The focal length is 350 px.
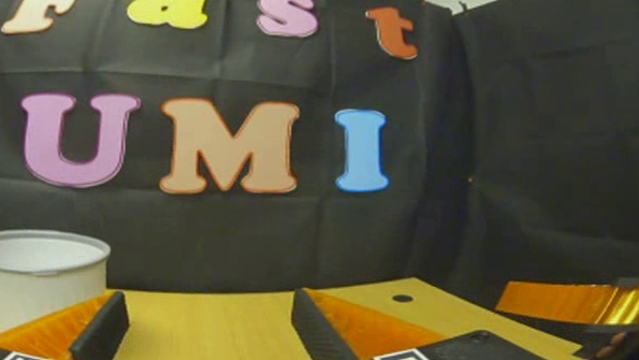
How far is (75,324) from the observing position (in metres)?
0.090

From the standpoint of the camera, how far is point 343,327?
0.374ft

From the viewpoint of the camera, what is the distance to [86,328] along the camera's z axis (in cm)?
8.9

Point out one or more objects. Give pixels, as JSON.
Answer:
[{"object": "white round plastic garbage bin", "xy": [35, 274]}, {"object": "yellow wooden desktop", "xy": [212, 330]}]

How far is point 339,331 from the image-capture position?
110 millimetres

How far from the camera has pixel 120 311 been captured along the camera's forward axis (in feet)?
0.399

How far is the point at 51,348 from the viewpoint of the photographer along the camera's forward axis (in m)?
0.067
